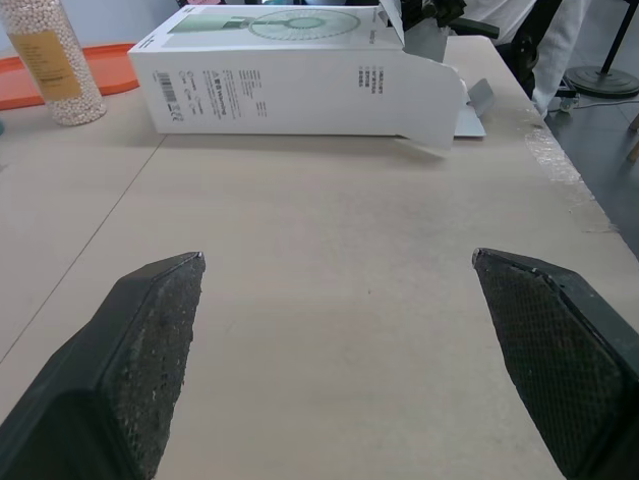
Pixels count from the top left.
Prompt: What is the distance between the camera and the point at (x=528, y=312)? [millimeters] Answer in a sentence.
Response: The camera sees the point at (x=528, y=312) at a depth of 78 millimeters.

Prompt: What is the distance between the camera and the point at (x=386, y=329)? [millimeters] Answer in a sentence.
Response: The camera sees the point at (x=386, y=329) at a depth of 238 millimeters.

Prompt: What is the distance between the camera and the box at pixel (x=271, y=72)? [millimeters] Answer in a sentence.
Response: The camera sees the box at pixel (x=271, y=72) at a depth of 388 millimeters.

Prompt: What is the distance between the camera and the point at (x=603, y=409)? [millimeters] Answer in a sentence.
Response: The camera sees the point at (x=603, y=409) at a depth of 61 millimeters.

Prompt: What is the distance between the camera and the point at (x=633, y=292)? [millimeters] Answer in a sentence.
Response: The camera sees the point at (x=633, y=292) at a depth of 254 millimeters.

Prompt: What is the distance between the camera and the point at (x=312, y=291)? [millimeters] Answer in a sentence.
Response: The camera sees the point at (x=312, y=291) at a depth of 263 millimeters.

